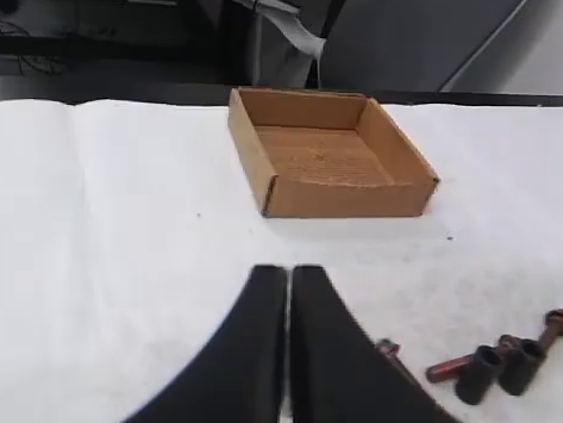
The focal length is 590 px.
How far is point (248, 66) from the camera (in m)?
2.185
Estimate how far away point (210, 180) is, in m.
0.487
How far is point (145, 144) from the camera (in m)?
0.511
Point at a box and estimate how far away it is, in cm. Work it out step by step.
Position in the image: (321, 154)
Edges: (238, 153), (419, 153)
Size in pixels = 419 - 238 = 181 px
Physical size: about 16.1 cm
Distance = focal length * physical size / size in pixels = 590 * 16.1 / 181 = 52.5 cm
